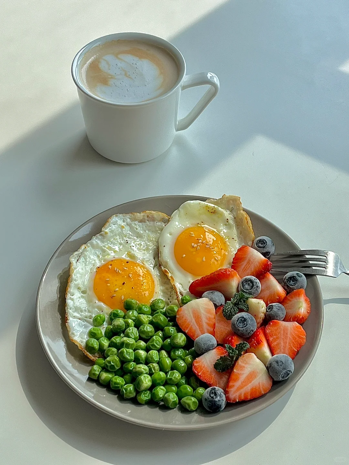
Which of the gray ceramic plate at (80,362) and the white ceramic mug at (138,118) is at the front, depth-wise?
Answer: the gray ceramic plate
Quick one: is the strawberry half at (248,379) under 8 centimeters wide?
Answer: yep
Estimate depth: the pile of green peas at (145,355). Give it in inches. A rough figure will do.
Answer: roughly 20 inches
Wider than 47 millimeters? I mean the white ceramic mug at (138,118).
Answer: yep
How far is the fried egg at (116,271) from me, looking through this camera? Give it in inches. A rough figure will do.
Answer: roughly 22 inches
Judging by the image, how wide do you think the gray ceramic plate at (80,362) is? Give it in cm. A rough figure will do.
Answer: roughly 19 centimeters
